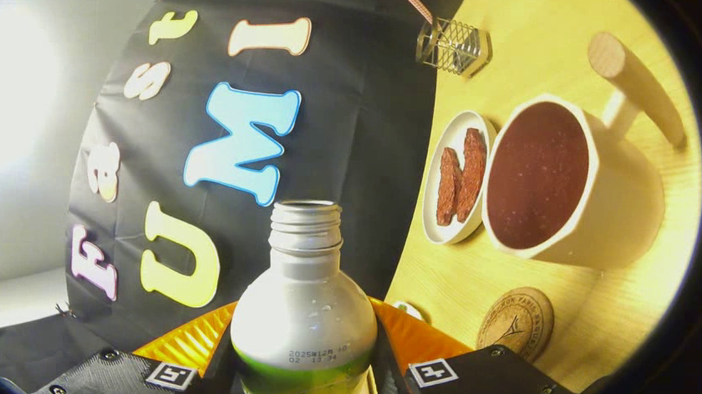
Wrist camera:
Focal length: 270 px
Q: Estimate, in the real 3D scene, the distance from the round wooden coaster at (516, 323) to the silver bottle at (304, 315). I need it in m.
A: ~0.178 m
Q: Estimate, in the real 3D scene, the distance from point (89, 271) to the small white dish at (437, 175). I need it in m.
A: ~1.254 m
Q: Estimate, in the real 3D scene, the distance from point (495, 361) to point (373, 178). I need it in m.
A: ~0.600 m
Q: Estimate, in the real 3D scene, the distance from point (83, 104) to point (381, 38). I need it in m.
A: ~1.283 m
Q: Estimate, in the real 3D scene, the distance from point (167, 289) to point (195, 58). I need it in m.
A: ~0.884 m
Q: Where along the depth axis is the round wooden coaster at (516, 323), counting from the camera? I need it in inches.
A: 6.4 in, roughly.
